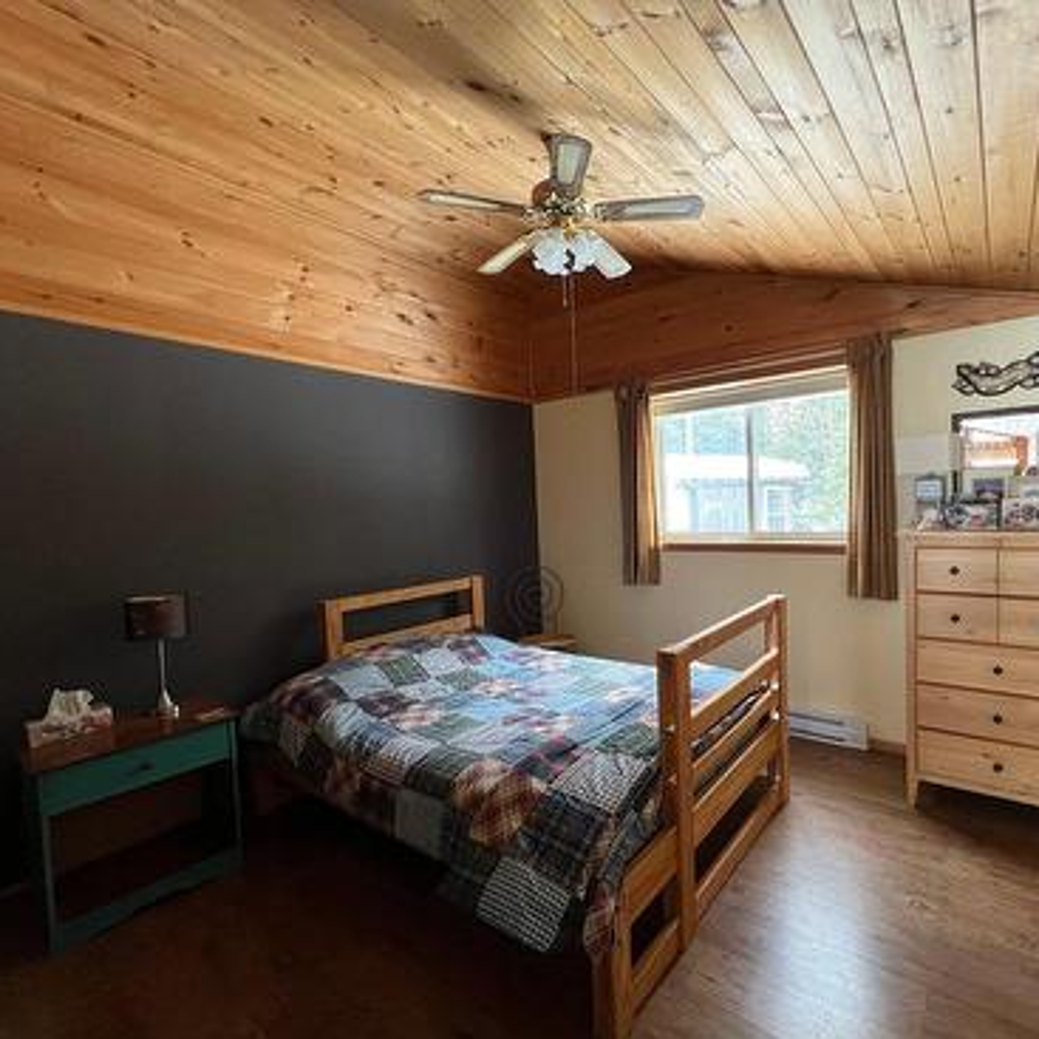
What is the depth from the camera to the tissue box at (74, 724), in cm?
219.8
